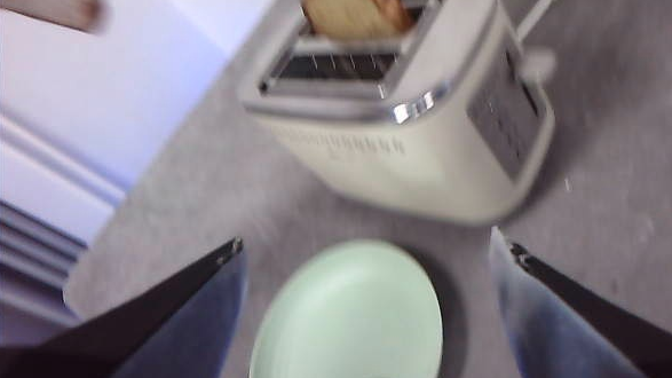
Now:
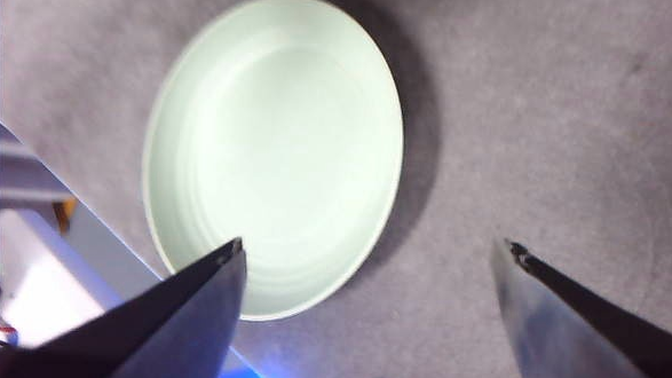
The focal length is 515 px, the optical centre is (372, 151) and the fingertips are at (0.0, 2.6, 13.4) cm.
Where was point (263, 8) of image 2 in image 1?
[344, 249]
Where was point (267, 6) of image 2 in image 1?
[347, 248]
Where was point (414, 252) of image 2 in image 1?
out of view
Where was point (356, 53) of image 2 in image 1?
[408, 275]
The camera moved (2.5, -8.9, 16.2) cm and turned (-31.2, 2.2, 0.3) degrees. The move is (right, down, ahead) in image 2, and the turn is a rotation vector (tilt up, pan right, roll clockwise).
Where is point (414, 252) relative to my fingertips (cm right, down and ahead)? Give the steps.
Match in image 1: out of view, so can't triangulate
Estimated depth ≈ 28.3 cm
Right of the camera = (x − centre x) × depth / focal length = (414 − 372) × 28.3 / 515 = 2.3 cm
Down from the camera = (y − centre y) × depth / focal length = (252 − 151) × 28.3 / 515 = 5.6 cm
Offset = (right, down, depth) − fingertips = (2.3, 5.6, 28.3) − (0.0, 2.6, 13.4) = (2.3, 3.0, 14.9) cm
Would closing now pinch that exact spot? no
